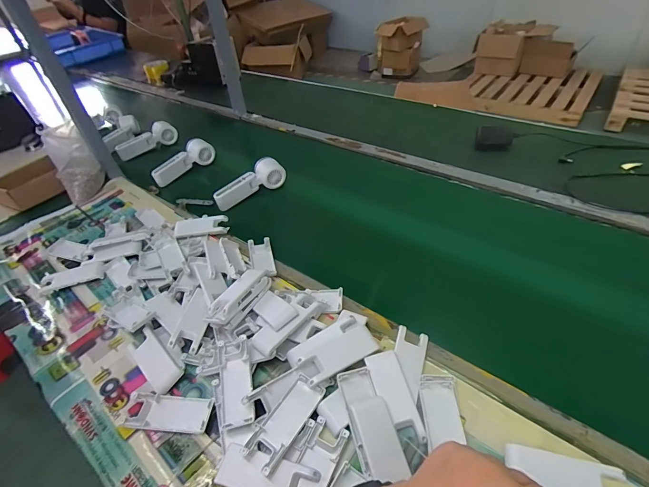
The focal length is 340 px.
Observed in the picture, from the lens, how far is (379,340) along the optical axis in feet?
1.503

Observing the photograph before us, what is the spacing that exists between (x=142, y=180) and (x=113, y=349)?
0.671 m

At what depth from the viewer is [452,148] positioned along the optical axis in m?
0.848

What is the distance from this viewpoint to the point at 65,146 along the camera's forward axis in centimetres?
81.0

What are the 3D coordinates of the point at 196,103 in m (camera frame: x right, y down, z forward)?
(-0.484, -0.531, 1.293)

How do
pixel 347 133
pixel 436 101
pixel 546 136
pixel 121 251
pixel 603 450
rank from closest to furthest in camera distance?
pixel 603 450, pixel 121 251, pixel 546 136, pixel 347 133, pixel 436 101

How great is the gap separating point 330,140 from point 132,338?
2.186 ft

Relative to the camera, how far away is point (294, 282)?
55.7 cm

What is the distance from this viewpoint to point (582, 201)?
65.2 cm

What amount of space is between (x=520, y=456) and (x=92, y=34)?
2.750 metres

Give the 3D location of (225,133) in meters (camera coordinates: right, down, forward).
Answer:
(-0.441, -0.490, 1.524)

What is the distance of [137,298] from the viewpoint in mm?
549

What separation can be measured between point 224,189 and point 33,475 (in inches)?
49.75

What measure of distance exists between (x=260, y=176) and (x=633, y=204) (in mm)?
738

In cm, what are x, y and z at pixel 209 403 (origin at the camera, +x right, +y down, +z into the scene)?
(-13.9, 19.2, 41.0)

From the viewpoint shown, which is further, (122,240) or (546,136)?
(546,136)

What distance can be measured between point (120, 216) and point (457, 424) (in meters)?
0.728

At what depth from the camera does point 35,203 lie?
83.7 cm

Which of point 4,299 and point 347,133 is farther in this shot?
point 347,133

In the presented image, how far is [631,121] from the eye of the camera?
209.7 cm

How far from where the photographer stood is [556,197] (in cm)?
67.0

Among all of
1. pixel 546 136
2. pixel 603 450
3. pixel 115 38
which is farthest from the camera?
pixel 115 38

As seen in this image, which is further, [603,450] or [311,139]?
[311,139]
